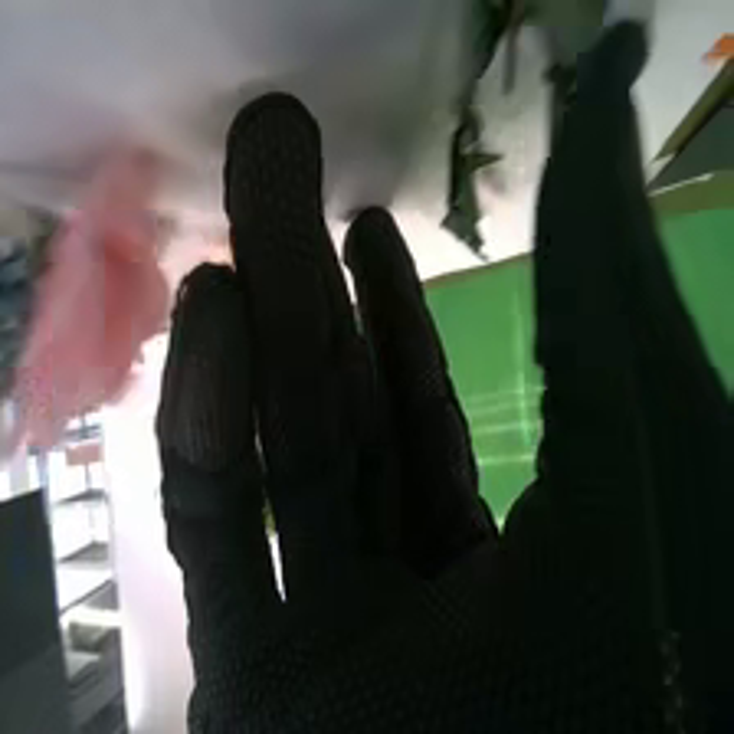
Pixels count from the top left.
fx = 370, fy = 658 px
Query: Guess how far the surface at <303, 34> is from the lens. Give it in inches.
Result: 2.9 in
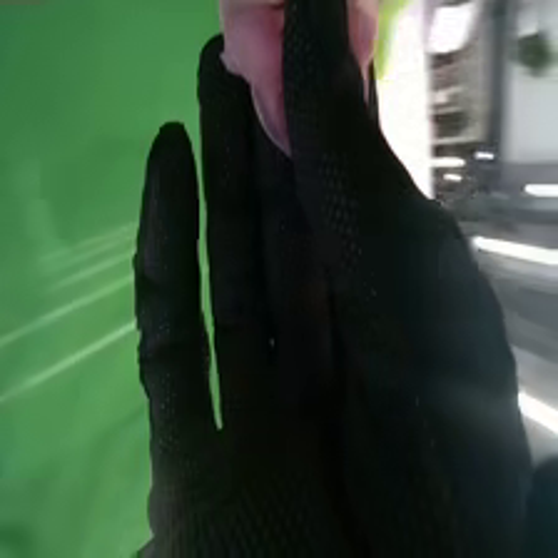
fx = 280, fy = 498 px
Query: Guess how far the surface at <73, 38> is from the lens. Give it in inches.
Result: 12.9 in
